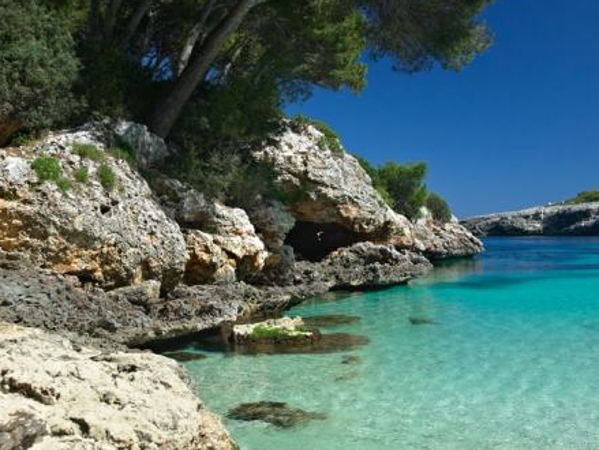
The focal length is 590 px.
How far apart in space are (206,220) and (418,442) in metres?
9.21

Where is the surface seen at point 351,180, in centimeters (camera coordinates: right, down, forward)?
(202, -170, 2262)

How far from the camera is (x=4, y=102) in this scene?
33.7 ft

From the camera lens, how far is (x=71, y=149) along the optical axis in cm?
1083

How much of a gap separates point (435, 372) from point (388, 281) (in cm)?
1269

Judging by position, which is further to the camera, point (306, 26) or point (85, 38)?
point (306, 26)

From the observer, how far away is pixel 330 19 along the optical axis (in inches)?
656

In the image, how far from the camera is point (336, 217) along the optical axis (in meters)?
22.3

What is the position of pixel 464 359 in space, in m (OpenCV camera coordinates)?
(2.59, 2.10, 9.15)

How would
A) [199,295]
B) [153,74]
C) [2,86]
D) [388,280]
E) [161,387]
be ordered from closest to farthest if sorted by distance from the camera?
[161,387], [2,86], [199,295], [153,74], [388,280]

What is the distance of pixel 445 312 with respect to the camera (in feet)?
47.0

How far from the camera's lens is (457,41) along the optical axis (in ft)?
53.7

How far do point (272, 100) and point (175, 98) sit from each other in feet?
15.1

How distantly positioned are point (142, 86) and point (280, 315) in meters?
6.45

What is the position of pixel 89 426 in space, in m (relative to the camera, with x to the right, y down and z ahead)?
(-1.35, 1.30, 4.00)

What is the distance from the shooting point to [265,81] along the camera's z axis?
17.7m

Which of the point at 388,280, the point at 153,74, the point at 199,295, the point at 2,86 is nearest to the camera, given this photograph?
the point at 2,86

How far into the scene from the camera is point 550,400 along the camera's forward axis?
6.76m

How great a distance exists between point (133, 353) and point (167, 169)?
905 centimetres

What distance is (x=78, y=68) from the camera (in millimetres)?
11921

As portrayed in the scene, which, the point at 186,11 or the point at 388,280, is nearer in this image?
the point at 186,11

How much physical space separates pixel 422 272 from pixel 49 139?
17106mm

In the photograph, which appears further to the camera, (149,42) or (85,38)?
(149,42)
